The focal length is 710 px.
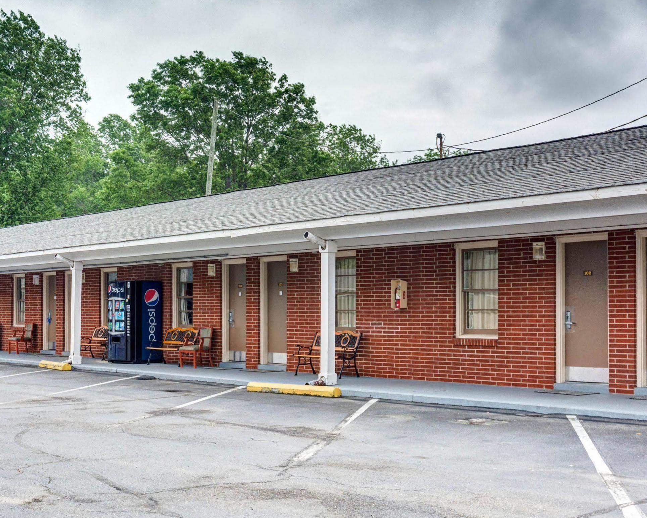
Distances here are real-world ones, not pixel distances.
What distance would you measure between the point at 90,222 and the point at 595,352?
54.1ft

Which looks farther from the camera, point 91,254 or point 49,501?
point 91,254

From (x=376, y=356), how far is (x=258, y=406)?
359cm

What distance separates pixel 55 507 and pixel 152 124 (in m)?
38.0

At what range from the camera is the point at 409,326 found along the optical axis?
1334 cm

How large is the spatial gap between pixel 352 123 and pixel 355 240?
39396mm

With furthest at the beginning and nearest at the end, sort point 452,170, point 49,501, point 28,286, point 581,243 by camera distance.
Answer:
point 28,286
point 452,170
point 581,243
point 49,501

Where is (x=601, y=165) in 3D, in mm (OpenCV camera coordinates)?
(4204, -1419, 10739)

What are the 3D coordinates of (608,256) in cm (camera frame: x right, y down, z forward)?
(441, -3, 1099)

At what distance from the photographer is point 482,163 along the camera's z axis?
13.7 m

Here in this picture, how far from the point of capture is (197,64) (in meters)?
42.2

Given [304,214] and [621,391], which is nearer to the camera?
[621,391]

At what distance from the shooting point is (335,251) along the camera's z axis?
12674mm

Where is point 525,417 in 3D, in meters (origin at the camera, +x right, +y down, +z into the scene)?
(2.70, 2.12, 9.46)

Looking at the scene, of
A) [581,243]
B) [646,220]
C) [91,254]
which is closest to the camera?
[646,220]

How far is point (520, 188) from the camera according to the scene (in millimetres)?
10480

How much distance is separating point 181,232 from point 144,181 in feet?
95.4

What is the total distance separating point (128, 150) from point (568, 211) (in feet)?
147

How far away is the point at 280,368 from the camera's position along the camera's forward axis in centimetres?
1559

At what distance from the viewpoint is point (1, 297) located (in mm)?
23609

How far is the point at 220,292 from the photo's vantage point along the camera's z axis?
16672 mm

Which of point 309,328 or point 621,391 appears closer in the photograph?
point 621,391

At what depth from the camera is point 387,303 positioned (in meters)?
13.7
